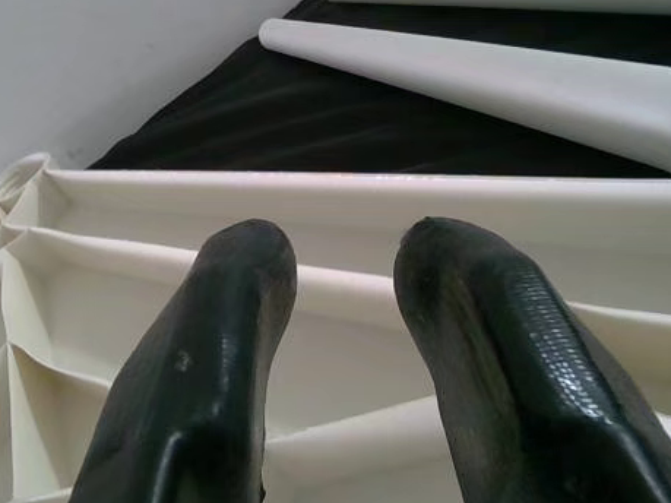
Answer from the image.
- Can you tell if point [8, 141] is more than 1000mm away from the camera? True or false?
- False
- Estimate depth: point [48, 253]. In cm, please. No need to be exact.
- Close to 38cm.
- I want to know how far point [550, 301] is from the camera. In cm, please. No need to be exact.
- 7cm, roughly.
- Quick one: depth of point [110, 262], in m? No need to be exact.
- It's 0.35m away.
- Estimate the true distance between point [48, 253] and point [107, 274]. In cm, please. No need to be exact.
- Estimated: 6cm.
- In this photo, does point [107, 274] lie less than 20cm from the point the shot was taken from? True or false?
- False
